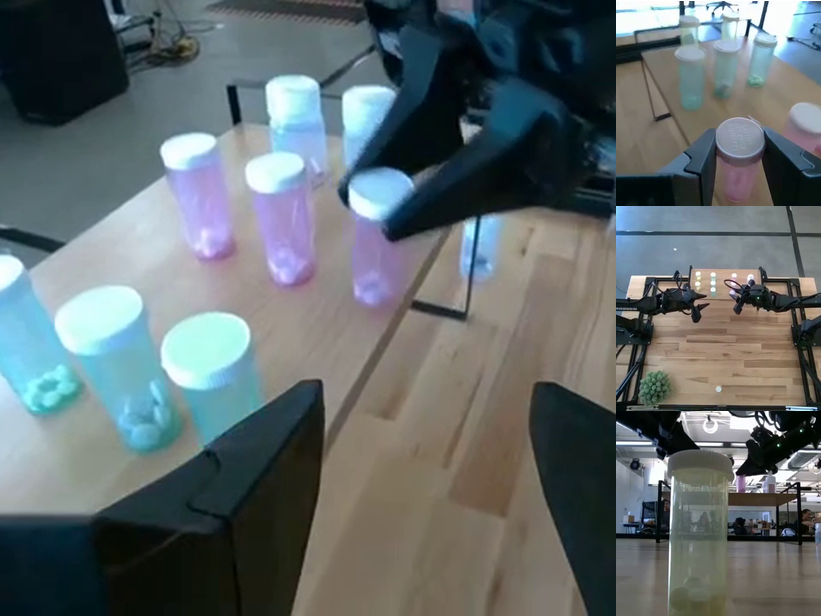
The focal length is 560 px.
What is the forward (approach-axis) distance from the jaw tips to the pink bottle at pixel (x=378, y=232)? Tell me briefly. 12.6 centimeters in the pointing direction.
What is the lateral distance, with direction, from the gripper tips to the pink bottle at pixel (x=378, y=232)? Tell me briefly. About 1.4 centimeters to the left.
What is the vertical displacement of the pink bottle at pixel (x=378, y=232) from the gripper axis in the end effector's frame? Tell me briefly. Around 0.9 centimeters up, I think.
